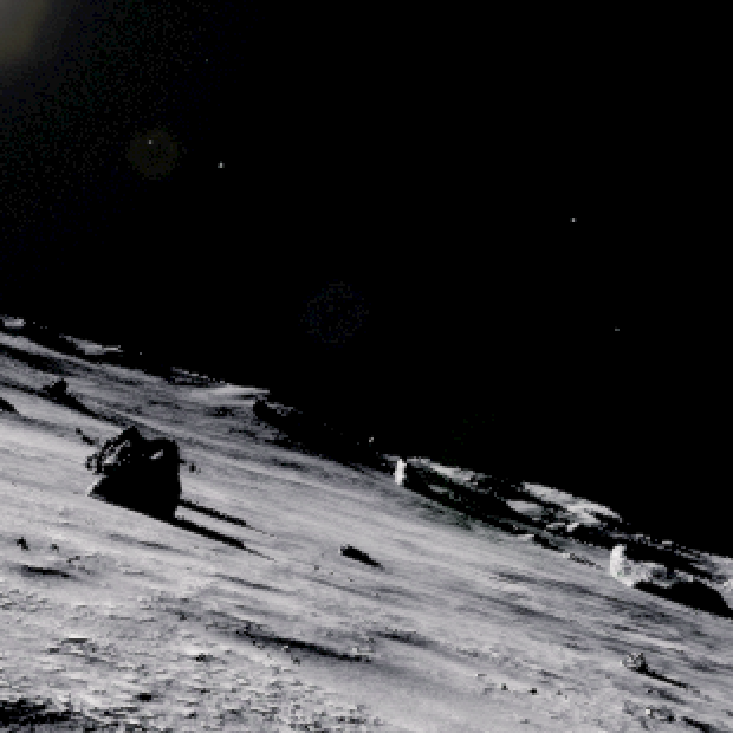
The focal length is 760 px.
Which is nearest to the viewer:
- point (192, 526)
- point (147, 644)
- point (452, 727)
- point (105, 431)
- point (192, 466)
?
point (147, 644)

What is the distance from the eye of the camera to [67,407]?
47331 millimetres

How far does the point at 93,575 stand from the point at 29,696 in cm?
208

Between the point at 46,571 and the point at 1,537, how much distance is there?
0.69 m

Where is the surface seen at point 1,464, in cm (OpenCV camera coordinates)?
(-522, 140, 1041)

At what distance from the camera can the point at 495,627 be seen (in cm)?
925

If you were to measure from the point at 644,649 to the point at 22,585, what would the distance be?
13.9 m

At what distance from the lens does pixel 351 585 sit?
8836mm

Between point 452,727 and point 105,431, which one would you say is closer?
point 452,727

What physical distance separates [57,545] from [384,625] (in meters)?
2.55

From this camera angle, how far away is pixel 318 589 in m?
7.18

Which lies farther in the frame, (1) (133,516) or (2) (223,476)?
(2) (223,476)

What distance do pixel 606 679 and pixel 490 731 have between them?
4095 mm

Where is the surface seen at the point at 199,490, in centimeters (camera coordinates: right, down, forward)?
(-487, 341, 2179)

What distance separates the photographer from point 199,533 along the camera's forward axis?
9.44 metres

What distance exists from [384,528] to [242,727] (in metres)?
29.4

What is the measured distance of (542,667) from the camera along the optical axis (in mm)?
6770

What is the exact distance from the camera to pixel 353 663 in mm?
4230

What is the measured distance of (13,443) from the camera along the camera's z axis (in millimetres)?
18392

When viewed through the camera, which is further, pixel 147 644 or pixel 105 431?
pixel 105 431

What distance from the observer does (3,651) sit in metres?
2.50

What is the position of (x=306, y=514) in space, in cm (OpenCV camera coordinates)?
(-227, 470, 2633)

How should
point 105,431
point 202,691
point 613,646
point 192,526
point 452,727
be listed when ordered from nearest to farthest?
point 202,691 < point 452,727 < point 192,526 < point 613,646 < point 105,431
